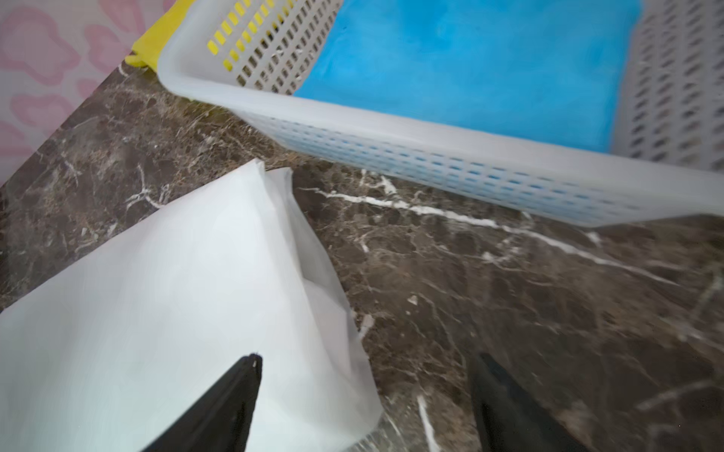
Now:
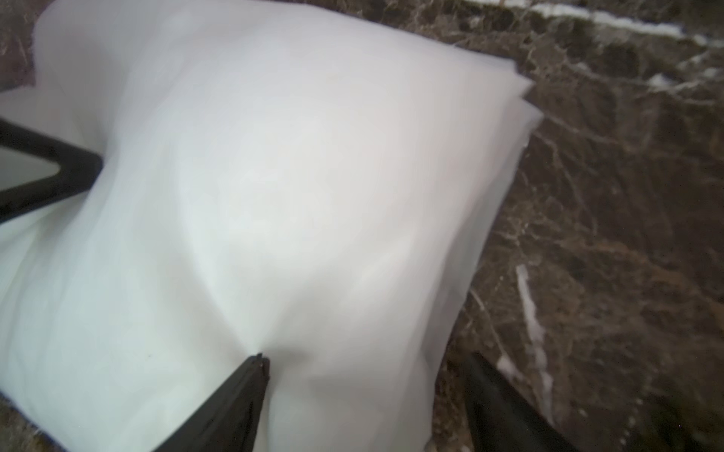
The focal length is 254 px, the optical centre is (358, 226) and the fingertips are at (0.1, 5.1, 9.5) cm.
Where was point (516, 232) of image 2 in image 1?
[415, 370]
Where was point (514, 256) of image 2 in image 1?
[415, 388]
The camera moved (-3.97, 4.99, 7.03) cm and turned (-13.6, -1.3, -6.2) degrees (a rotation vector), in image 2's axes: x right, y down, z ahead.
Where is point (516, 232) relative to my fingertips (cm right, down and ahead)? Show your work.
Same point in image 1: (415, 370)
Lens distortion: small
Without the rotation = (415, 370) rotated by (13.6, 1.3, 6.2) degrees = (404, 304)
Shift in x = 404 - 516 = -112 px
Pixels from centre = 404 - 358 = 46 px
Depth = (focal length · move right - pixels from centre · move ahead) / shift = (254 · (-3.97) - 46 · 7.03) / (-112) = (-1008.38 - 323.38) / (-112) = -1331.76 / (-112) = 11.9 cm
Right of the camera = (x - centre x) · depth / focal length = (516 - 358) · 11.9 / 254 = 7.4 cm
Down from the camera = (y - centre y) · depth / focal length = (232 - 226) · 11.9 / 254 = 0.3 cm
From the fingertips = (right, down, depth) - fingertips = (7.4, 0.3, 11.9) - (0.1, 5.1, 9.5) = (7.3, -4.8, 2.4) cm
If I closed now, would that point be between the fingertips? no
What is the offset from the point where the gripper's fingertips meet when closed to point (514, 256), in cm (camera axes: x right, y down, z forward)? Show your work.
Same point in image 1: (415, 388)
Lens distortion: small
Without the rotation = (415, 388) rotated by (13.6, 1.3, 6.2) degrees = (401, 318)
Shift in x = 401 - 514 = -113 px
Pixels from centre = 401 - 358 = 43 px
Depth = (focal length · move right - pixels from centre · move ahead) / shift = (254 · (-3.97) - 43 · 7.03) / (-113) = (-1008.38 - 302.29) / (-113) = -1310.67 / (-113) = 11.6 cm
Right of the camera = (x - centre x) · depth / focal length = (514 - 358) · 11.6 / 254 = 7.1 cm
Down from the camera = (y - centre y) · depth / focal length = (256 - 226) · 11.6 / 254 = 1.4 cm
From the fingertips = (right, down, depth) - fingertips = (7.1, 1.4, 11.6) - (0.1, 5.1, 9.5) = (7.0, -3.7, 2.1) cm
If I closed now, would that point be between the fingertips? no
